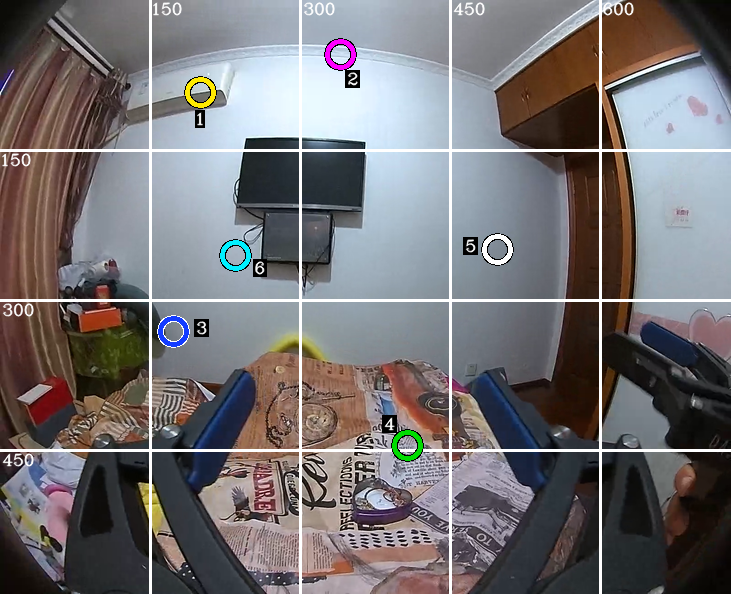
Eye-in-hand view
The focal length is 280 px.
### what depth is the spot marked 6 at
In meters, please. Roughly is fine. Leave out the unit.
1.5

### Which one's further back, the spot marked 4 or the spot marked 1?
spot marked 1

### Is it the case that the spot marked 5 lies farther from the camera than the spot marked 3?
yep

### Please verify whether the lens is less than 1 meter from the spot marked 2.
nope

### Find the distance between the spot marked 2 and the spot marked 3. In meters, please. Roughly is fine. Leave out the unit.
2.3

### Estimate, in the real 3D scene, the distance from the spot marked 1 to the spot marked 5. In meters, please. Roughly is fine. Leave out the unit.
2.3

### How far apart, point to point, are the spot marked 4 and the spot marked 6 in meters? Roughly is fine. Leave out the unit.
1.4

